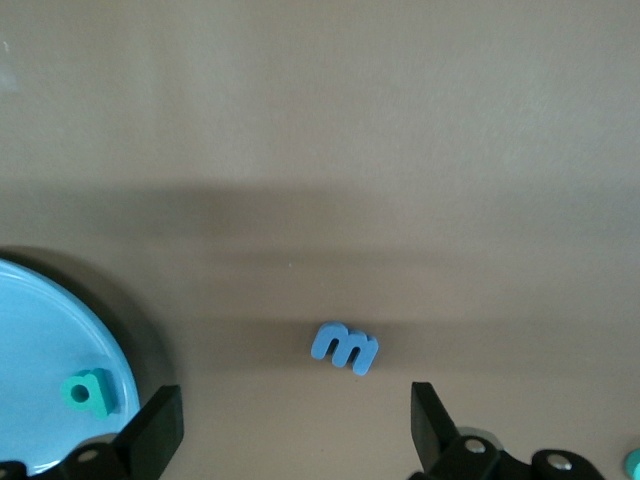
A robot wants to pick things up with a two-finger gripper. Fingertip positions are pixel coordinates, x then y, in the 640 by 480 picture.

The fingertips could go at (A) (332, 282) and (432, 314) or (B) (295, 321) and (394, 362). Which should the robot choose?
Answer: B

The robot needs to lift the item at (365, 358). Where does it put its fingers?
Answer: [[329, 376], [359, 311]]

